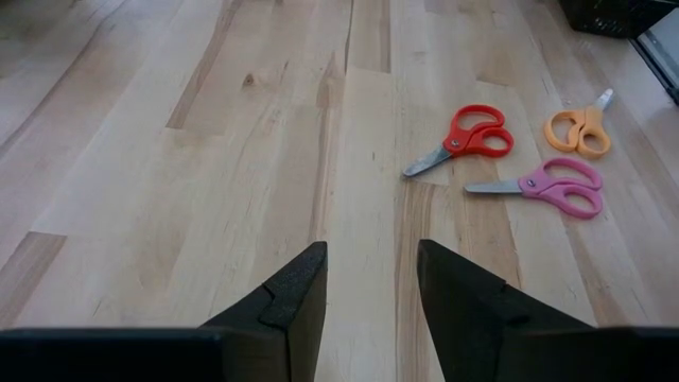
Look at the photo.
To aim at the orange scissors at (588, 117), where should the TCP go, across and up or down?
Right 22.2 cm, up 1.4 cm
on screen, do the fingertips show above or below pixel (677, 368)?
Above
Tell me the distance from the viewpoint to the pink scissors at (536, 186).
About 26.3 cm
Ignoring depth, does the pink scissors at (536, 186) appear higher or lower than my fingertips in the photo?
Higher
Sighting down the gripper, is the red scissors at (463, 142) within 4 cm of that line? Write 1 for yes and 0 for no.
0
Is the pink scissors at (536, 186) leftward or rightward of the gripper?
Right
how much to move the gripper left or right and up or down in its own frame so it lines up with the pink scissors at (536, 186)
Right 13.9 cm, down 2.9 cm
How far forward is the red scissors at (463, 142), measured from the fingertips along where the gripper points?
About 17.9 cm
